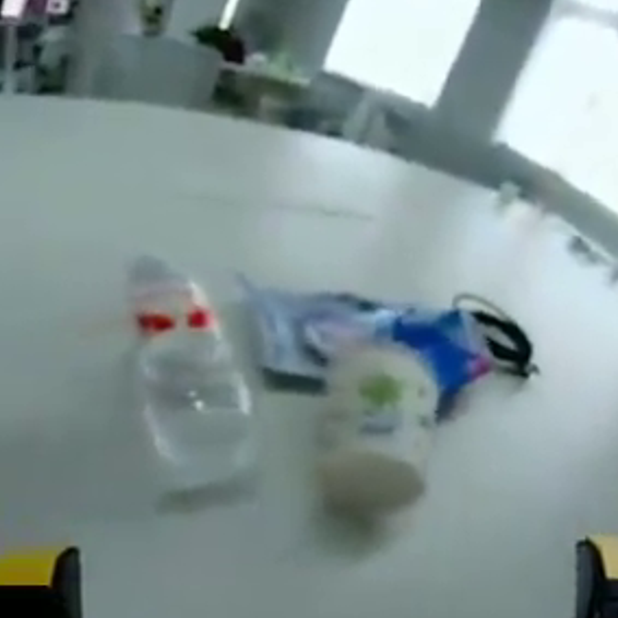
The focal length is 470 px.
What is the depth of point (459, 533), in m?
0.263
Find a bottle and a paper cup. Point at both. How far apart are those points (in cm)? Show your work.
Bottle: pixel (195, 396), depth ≈ 23.2 cm
Paper cup: pixel (381, 407), depth ≈ 24.7 cm
Difference in the image plane ≈ 9.7 cm
Depth difference = 24.7 − 23.2 = 1.5 cm
Distance = √(difference in the image plane² + depth difference²) = √(9.7² + 1.5²) = 9.8 cm
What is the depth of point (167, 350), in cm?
23.6
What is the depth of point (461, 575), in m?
0.238
